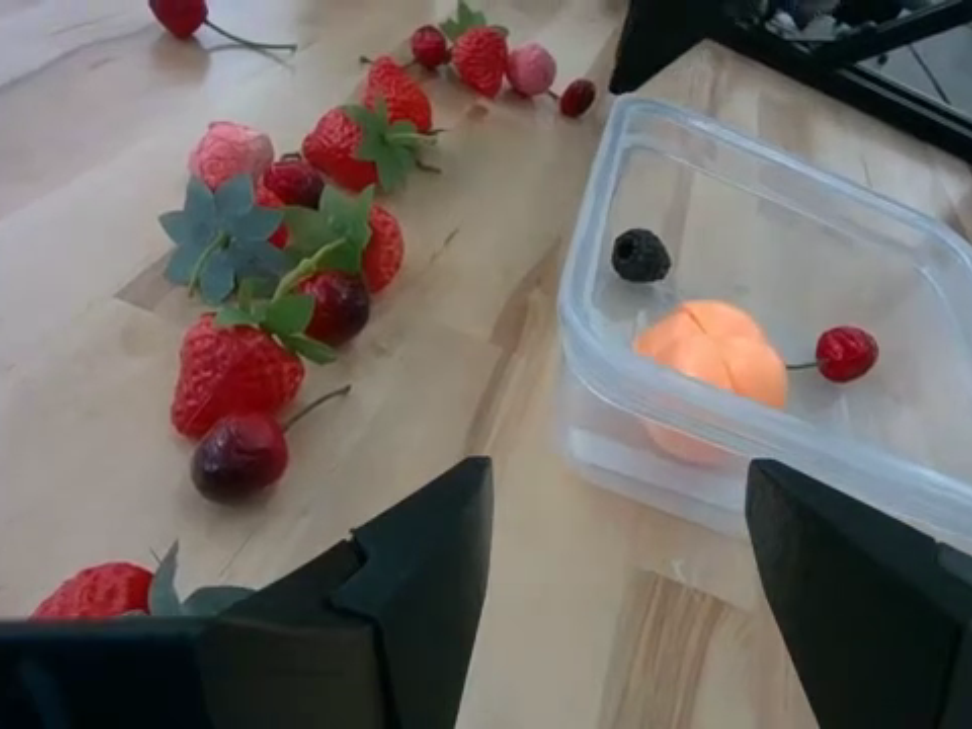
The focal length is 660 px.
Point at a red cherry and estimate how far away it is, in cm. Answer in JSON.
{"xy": [845, 353], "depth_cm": 28.7}
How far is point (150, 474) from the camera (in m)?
0.166
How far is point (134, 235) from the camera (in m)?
0.215
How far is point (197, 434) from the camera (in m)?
0.175
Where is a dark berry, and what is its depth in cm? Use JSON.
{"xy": [640, 256], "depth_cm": 28.1}
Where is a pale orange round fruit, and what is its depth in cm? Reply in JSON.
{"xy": [713, 349], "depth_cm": 20.8}
